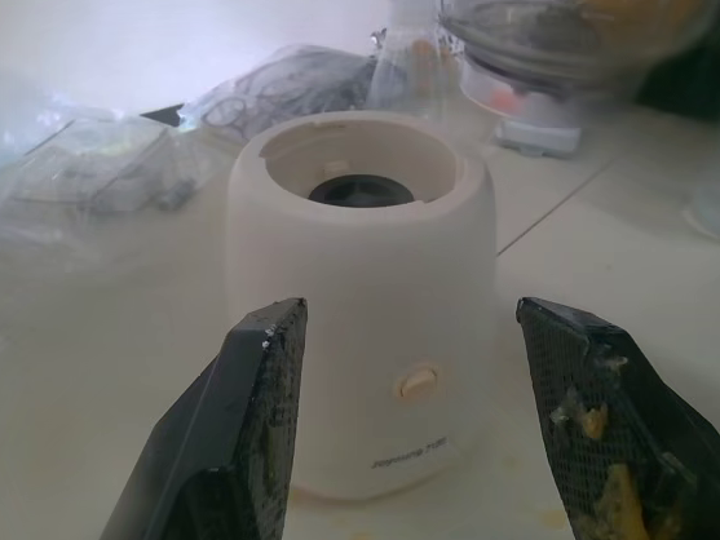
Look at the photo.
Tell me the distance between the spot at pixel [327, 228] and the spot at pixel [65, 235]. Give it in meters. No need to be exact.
0.31 m

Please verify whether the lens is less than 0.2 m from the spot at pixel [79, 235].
no

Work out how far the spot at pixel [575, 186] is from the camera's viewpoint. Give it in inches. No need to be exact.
19 in

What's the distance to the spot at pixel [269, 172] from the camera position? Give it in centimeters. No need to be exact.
21 cm

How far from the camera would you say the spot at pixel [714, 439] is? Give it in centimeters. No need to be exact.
6 cm

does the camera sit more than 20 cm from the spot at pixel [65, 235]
yes

